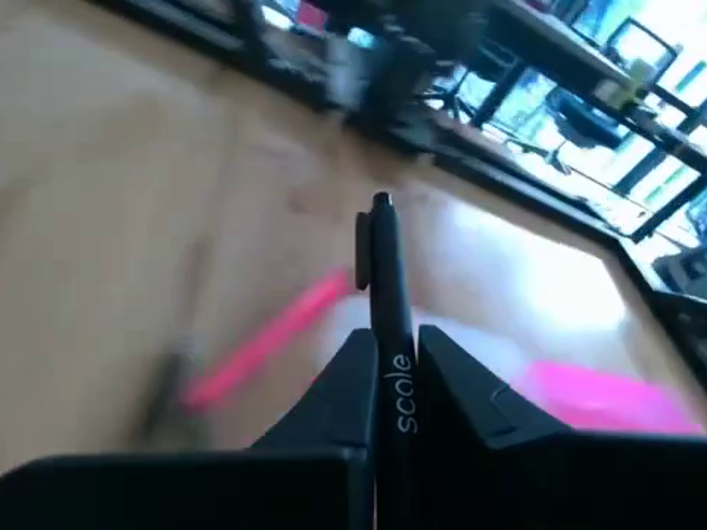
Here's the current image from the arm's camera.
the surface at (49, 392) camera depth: 18.4 centimetres.
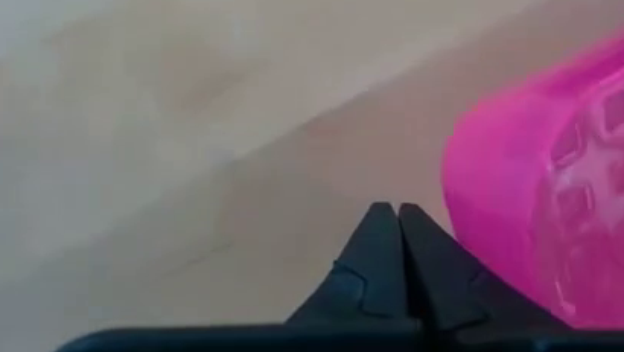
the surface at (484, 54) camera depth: 13.0 centimetres.
